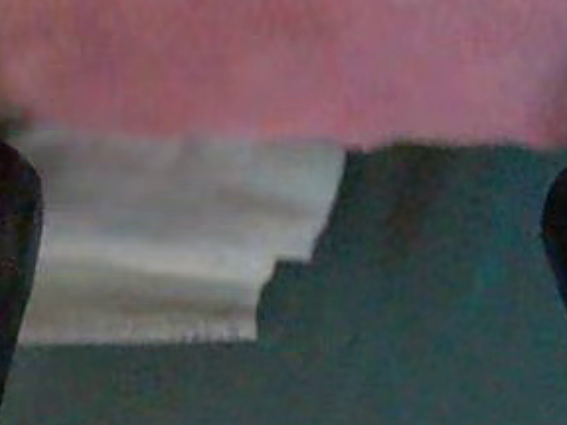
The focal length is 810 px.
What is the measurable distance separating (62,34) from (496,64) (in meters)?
0.045

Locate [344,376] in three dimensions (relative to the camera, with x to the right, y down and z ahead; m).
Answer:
(0.011, 0.031, 0.157)

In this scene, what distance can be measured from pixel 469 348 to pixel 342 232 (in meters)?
0.035

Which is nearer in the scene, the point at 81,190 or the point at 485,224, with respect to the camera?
the point at 81,190

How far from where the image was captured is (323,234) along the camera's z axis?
147mm

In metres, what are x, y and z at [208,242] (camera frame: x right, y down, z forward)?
(-0.012, 0.005, 0.126)

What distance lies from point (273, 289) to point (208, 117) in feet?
0.215

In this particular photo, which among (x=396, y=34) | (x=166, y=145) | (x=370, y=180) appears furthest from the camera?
(x=370, y=180)

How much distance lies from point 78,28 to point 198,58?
1.2 centimetres

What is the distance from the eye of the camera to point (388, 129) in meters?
0.094

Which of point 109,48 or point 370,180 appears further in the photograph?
point 370,180

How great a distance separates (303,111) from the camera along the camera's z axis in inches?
3.45

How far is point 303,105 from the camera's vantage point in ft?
0.284

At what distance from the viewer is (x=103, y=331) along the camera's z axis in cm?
14.0

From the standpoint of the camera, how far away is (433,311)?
0.501 ft

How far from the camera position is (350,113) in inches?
3.51

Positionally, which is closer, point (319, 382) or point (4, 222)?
point (4, 222)

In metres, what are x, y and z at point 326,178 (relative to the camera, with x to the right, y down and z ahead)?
(0.006, -0.005, 0.119)

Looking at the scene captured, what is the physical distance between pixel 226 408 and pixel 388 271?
1.64 inches

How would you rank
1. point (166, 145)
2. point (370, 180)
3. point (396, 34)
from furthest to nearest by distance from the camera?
point (370, 180)
point (166, 145)
point (396, 34)

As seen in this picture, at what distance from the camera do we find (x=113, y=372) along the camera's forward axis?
15.1 centimetres

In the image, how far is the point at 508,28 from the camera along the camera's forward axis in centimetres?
8.1
